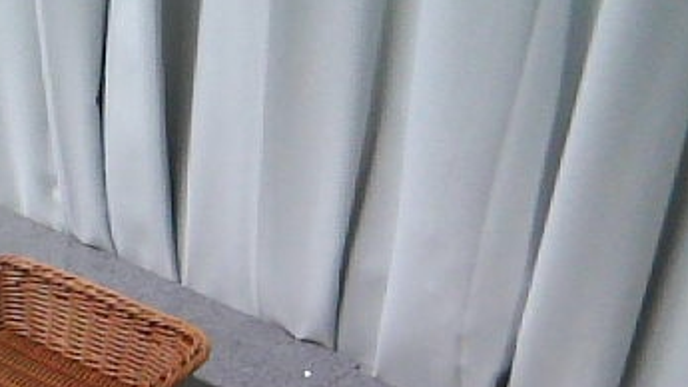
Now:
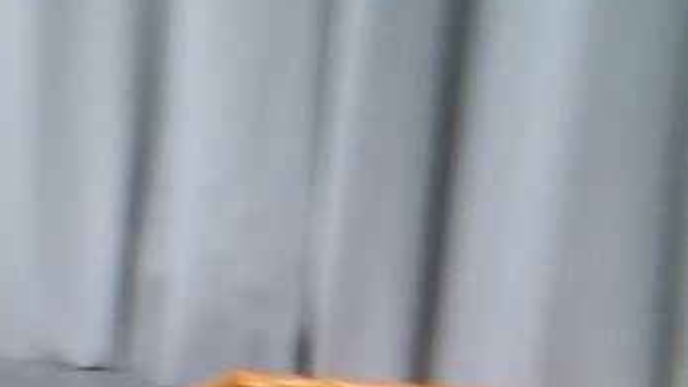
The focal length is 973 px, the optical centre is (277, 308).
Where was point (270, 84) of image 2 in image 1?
[507, 153]
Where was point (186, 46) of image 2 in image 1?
[429, 99]
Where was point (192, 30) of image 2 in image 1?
[438, 87]
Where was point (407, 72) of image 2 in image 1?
[652, 172]
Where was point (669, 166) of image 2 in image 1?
out of view
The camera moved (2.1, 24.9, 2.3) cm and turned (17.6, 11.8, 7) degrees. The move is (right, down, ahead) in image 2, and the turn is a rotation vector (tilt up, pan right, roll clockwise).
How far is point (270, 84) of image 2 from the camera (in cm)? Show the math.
In image 1: (507, 153)
Lens distortion: small
With the camera's turn undone = (507, 153) rotated by (-17.6, -11.8, -7) degrees = (299, 441)
Disparity in y = 441 - 84 = 357 px
Pixels from centre = 441 - 308 = 133 px
Depth = (focal length * move down - pixels from centre * move ahead) / disparity = (973 * 24.9 - 133 * 2.3) / 357 = (24227.7 - 305.9) / 357 = 23921.8 / 357 = 67.0 cm
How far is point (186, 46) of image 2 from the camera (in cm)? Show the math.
In image 1: (429, 99)
Lens distortion: small
With the camera's turn undone = (429, 99) rotated by (-17.6, -11.8, -7) degrees = (218, 398)
Disparity in y = 398 - 46 = 352 px
Pixels from centre = 398 - 308 = 90 px
Depth = (focal length * move down - pixels from centre * move ahead) / disparity = (973 * 24.9 - 90 * 2.3) / 352 = (24227.7 - 207) / 352 = 24020.7 / 352 = 68.2 cm
